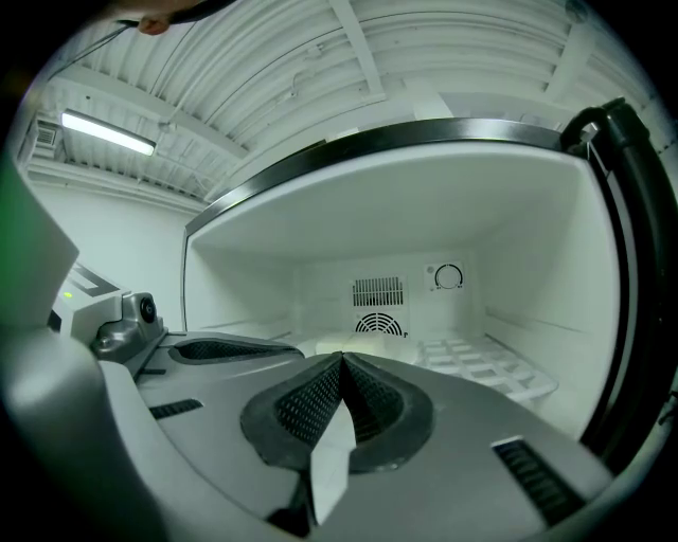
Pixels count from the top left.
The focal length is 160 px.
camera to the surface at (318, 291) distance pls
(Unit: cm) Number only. 31.8
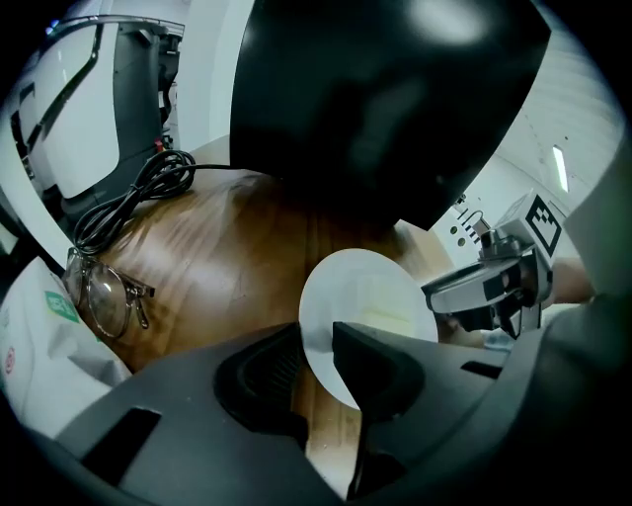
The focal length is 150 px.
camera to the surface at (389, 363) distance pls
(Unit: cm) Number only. 5.0
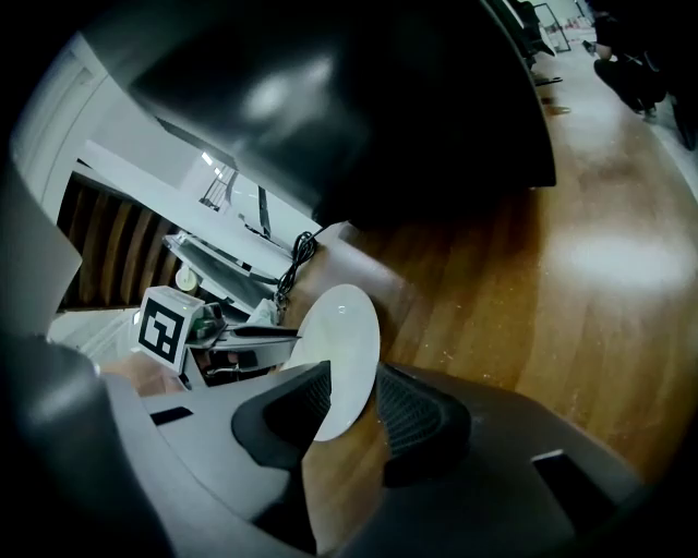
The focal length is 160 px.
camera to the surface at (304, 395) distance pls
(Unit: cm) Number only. 7.7
